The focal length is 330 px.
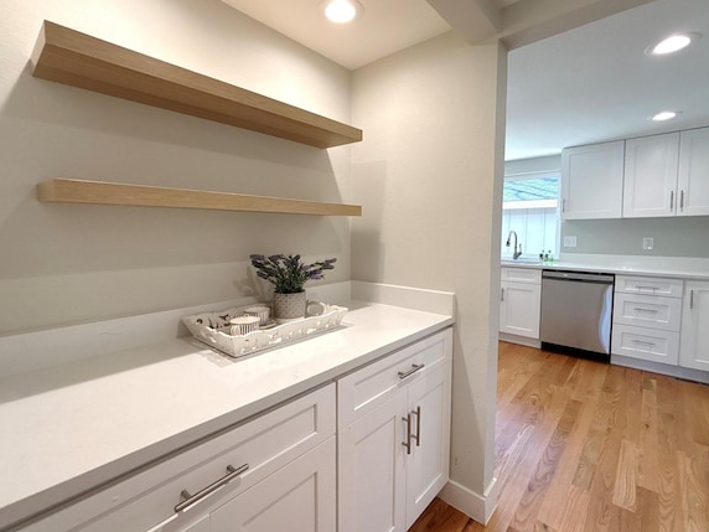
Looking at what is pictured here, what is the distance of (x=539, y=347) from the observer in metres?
3.53

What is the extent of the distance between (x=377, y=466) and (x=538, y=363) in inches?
102

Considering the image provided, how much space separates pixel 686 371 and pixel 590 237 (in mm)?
1498

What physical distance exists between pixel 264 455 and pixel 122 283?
747 millimetres

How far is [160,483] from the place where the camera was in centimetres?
65

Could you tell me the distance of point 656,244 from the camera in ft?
10.8

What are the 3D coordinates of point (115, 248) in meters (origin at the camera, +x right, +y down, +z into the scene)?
(-0.79, -0.06, 1.09)

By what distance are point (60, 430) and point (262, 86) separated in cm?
138

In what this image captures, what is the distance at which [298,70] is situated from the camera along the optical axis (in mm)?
1580

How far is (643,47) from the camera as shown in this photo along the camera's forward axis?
5.45 feet

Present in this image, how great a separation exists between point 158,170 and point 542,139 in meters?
3.52

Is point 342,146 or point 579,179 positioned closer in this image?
point 342,146

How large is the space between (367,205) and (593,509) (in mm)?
1784

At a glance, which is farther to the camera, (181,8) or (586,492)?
(586,492)

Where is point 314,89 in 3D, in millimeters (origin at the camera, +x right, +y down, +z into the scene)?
(-205, -902, 1657)

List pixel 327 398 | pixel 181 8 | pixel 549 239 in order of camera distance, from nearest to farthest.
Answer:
pixel 327 398 < pixel 181 8 < pixel 549 239

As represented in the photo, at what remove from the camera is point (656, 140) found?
3.03 metres

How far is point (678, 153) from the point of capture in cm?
294

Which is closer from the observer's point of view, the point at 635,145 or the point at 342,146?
the point at 342,146

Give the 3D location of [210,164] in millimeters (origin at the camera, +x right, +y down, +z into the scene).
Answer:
(-570, -405, 1294)

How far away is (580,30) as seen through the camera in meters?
1.54

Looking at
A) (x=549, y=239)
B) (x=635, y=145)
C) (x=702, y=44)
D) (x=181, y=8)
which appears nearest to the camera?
(x=181, y=8)

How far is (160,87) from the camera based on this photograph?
1007 mm
